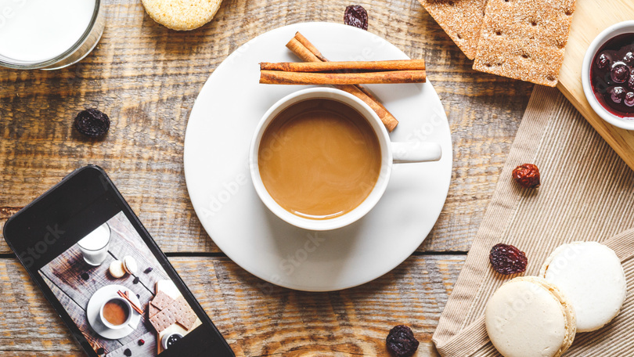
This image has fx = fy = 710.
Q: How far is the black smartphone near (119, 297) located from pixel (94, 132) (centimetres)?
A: About 9 centimeters, straight-line.
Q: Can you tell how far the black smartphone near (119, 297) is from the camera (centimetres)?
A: 36 centimeters or so.
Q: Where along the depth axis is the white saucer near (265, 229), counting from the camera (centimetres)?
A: Somewhere near 35 centimeters.
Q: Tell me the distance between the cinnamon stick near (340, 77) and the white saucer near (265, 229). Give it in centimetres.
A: I'd say 8 centimeters.
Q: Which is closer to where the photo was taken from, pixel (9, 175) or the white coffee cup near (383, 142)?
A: The white coffee cup near (383, 142), by the look of it.
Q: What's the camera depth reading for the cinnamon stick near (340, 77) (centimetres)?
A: Estimated at 34 centimeters.
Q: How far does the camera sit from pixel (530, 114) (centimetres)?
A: Around 37 centimeters.
